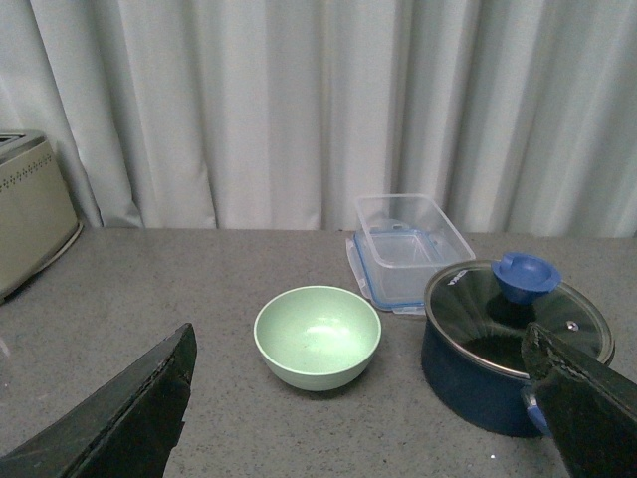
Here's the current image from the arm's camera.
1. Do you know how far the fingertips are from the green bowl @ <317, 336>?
39.0 cm
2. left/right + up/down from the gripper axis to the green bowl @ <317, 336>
left 1.1 cm / down 26.7 cm
